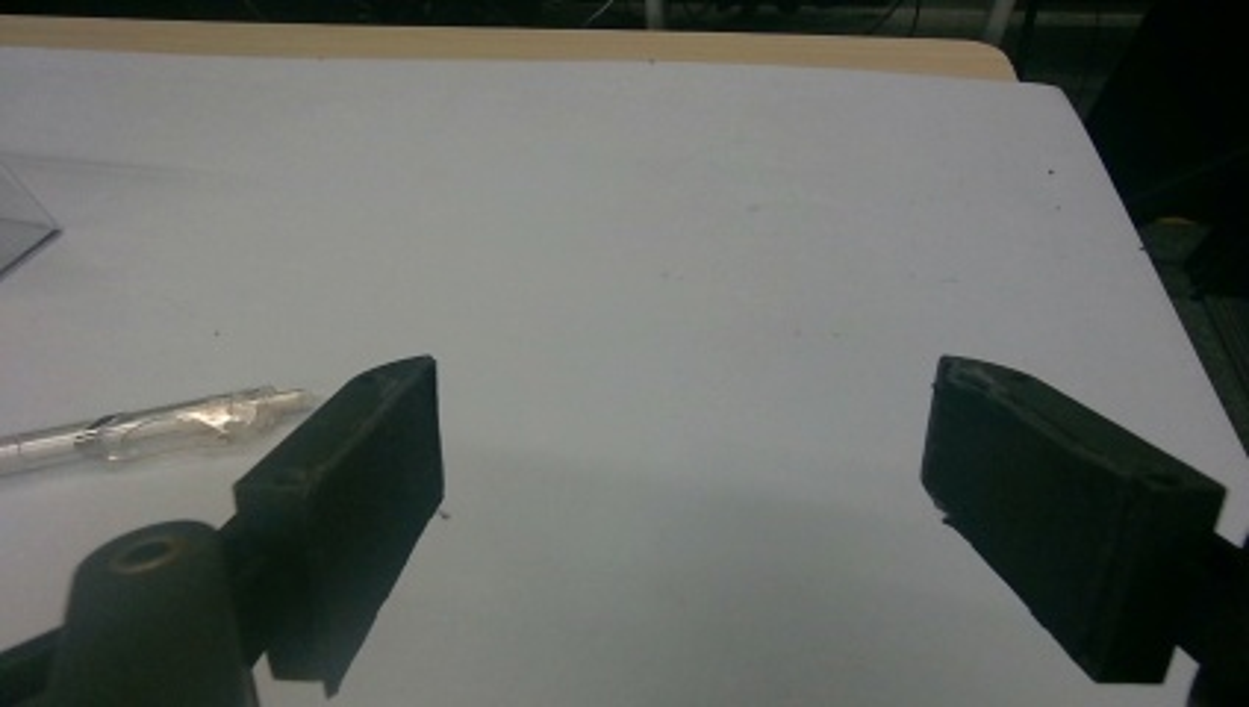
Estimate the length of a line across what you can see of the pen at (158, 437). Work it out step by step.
True size ≈ 1.5 cm
Edges: (153, 406), (162, 455)
Apparent size = √((162 - 153)² + (455 - 406)²) = 50 px
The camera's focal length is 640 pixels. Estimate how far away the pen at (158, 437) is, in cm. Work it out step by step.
Depth = focal length · true size / apparent size = 640 · 1.5 / 50 = 19.2 cm
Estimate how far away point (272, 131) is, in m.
0.32
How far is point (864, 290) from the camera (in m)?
0.22
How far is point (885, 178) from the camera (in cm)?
26.0
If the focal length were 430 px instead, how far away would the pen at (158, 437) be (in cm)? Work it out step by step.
Depth = focal length · true size / apparent size = 430 · 1.5 / 50 = 12.9 cm
